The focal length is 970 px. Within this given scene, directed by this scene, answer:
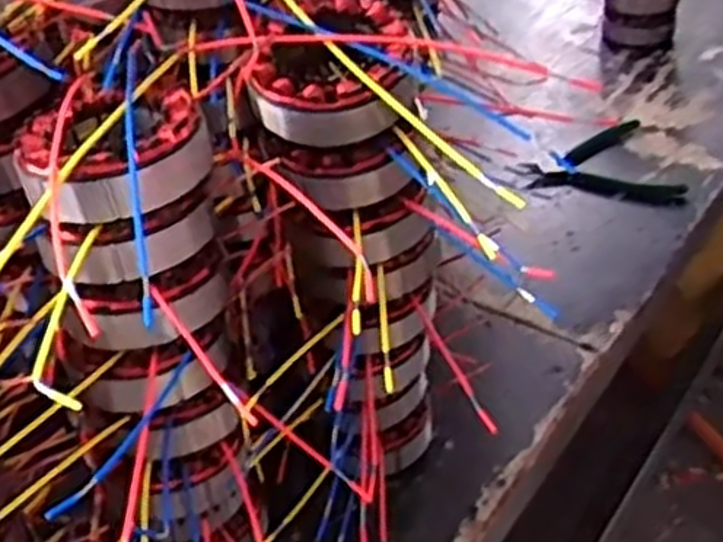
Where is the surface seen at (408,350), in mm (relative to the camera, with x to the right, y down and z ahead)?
(29, 49, 591)

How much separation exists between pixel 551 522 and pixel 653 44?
1.876 feet

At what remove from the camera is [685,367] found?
4.532ft

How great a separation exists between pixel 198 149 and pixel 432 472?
1.017 feet

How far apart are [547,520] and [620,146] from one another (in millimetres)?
472

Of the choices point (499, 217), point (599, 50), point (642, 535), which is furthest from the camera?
point (642, 535)

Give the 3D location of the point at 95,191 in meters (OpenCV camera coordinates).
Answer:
(-0.118, -0.035, 0.433)

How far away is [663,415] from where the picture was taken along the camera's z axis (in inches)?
53.91

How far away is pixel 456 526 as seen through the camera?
0.627 m

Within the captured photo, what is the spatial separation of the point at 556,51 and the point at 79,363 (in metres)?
0.817

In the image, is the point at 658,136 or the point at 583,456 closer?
the point at 658,136

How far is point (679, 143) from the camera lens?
3.115ft

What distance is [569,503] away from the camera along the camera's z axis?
1186mm

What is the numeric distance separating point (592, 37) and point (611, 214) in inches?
13.11

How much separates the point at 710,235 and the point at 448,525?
82.1cm

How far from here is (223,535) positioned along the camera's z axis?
0.575 m

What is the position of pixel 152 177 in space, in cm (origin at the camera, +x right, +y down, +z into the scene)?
(-9.4, -4.2, 43.9)

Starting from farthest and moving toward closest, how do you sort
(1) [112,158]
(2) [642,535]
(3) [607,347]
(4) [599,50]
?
(2) [642,535]
(4) [599,50]
(3) [607,347]
(1) [112,158]

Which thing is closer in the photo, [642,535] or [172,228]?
[172,228]

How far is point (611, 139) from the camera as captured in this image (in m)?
0.962

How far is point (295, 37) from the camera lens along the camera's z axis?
19.60 inches

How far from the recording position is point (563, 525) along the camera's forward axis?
3.825 feet

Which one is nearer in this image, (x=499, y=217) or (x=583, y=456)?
(x=499, y=217)
